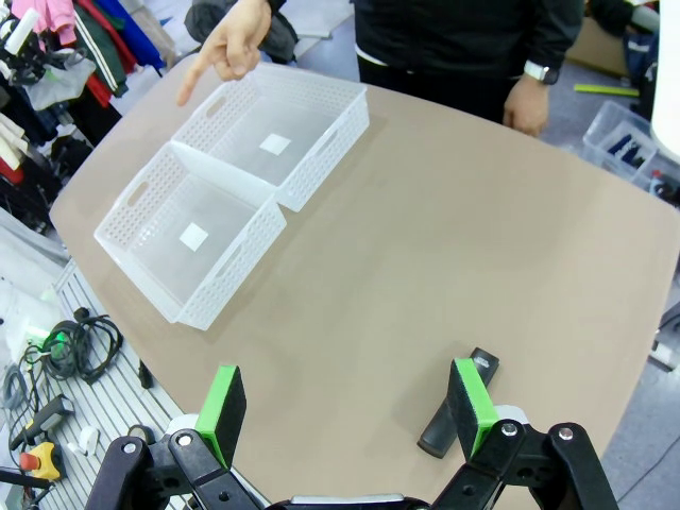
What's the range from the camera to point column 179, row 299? 54.6 centimetres
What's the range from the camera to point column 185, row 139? 63.4 centimetres
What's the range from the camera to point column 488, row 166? 50.2 centimetres
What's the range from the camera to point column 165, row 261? 58.9 centimetres
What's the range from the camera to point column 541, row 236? 43.7 centimetres
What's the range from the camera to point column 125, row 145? 80.8 centimetres
